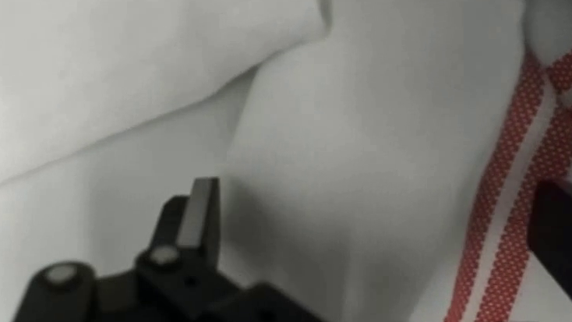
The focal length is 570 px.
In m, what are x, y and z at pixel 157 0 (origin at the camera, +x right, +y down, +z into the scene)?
(-0.034, -0.042, 0.146)

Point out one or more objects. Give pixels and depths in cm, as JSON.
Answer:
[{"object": "crumpled white cloth towel", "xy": [382, 109], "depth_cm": 14.4}]

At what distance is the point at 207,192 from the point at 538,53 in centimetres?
9.5

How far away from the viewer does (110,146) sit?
171mm

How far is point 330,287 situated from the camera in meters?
0.16

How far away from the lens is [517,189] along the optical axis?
15.6 cm

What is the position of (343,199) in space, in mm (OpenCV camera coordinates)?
(15, 10, 148)

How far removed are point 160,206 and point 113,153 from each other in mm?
22

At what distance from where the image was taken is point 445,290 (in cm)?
16.3

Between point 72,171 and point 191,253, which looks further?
point 72,171

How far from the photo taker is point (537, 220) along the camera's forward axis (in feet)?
0.52

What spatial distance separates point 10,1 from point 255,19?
0.06m

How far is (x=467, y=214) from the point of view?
0.16 m

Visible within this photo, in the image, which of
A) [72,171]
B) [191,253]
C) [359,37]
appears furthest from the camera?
[72,171]

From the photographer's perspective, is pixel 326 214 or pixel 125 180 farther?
pixel 125 180

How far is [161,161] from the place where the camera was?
175 millimetres

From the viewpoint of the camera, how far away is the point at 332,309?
157 millimetres

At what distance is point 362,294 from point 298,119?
5.0 centimetres
